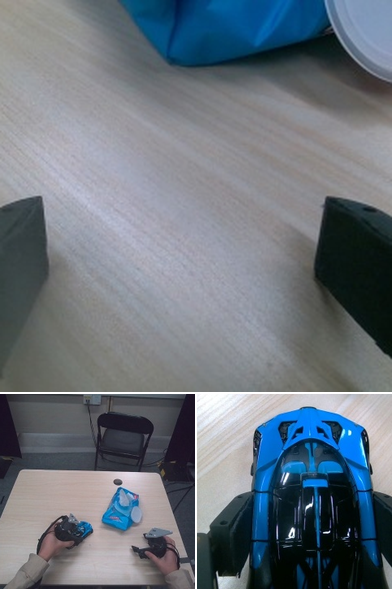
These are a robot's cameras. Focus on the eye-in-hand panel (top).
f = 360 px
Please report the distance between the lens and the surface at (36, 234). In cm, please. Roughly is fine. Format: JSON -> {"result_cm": 8}
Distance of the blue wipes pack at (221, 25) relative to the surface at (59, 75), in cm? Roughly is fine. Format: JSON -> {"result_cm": 6}
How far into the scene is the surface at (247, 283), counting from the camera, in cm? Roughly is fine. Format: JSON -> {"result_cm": 10}
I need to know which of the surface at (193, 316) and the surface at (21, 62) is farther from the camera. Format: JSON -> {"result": "surface at (21, 62)"}
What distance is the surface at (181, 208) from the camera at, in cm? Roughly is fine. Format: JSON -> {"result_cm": 11}
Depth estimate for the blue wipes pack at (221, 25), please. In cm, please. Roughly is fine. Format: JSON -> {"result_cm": 12}
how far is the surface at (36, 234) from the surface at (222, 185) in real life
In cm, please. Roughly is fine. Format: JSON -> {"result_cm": 6}
